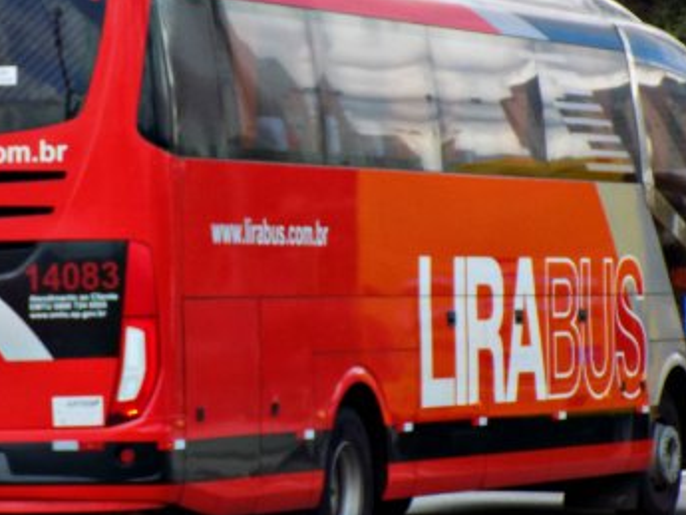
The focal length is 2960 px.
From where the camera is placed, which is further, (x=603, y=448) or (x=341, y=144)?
(x=603, y=448)

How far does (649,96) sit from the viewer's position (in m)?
23.6

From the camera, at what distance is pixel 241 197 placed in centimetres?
1729

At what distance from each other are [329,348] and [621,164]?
5115mm

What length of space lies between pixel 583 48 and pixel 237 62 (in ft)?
18.5

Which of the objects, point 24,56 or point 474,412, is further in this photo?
point 474,412

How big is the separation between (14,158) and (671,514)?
8594 millimetres

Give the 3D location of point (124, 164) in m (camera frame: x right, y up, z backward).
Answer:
(-1.21, 0.52, -16.37)

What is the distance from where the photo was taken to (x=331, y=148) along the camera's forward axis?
60.5 feet

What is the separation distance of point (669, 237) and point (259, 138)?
6792mm

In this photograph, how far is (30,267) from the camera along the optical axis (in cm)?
1650

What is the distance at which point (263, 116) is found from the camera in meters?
17.6

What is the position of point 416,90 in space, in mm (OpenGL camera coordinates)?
(487, 1106, -19600)

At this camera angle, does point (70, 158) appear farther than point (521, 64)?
No

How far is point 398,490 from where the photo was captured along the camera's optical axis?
19.0 m

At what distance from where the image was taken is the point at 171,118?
16.6m

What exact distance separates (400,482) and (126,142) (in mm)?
3757

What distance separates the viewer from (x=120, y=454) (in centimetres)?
1630

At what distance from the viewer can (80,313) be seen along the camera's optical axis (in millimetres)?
16416

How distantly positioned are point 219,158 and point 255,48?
0.89 m

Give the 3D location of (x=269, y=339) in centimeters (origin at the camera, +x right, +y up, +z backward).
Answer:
(-44, -48, -1758)
